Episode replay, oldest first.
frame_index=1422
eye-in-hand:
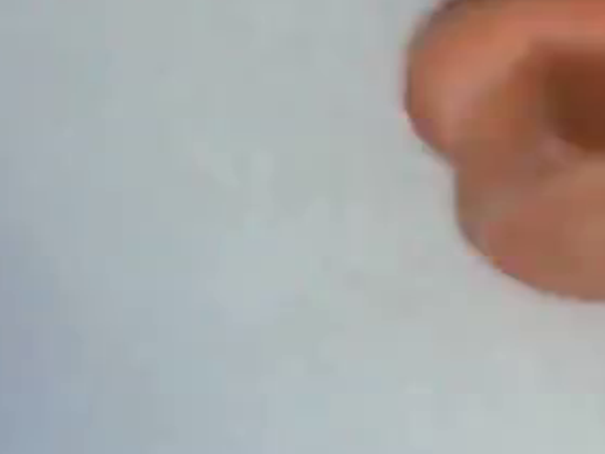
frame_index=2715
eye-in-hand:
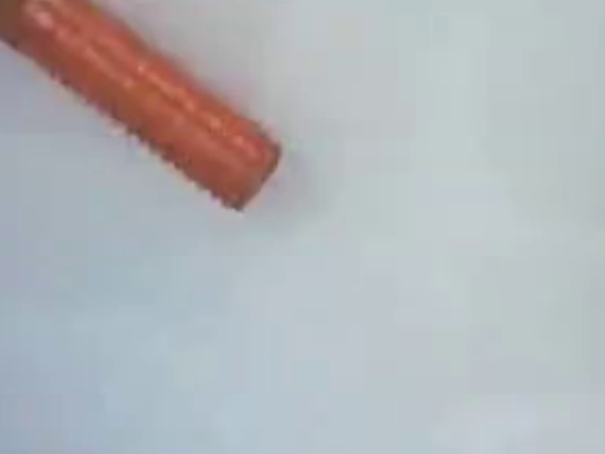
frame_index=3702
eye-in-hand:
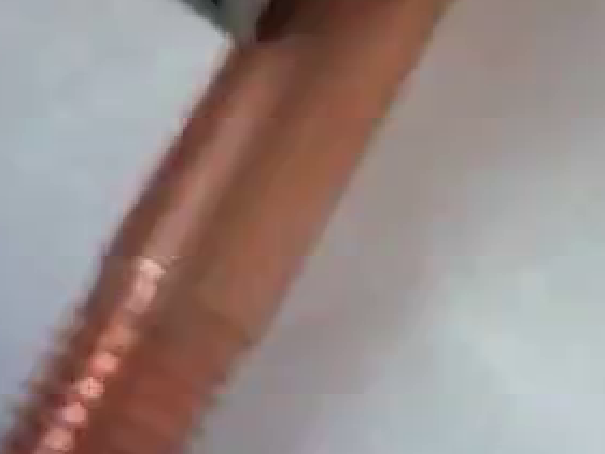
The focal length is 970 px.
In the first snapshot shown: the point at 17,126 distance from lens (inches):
5.4
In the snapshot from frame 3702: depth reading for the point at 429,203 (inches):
6.0
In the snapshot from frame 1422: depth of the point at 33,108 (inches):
5.3
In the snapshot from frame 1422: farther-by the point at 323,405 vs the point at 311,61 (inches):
0.9
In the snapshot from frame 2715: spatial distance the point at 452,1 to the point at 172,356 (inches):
4.2
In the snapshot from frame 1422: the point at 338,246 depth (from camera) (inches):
5.5
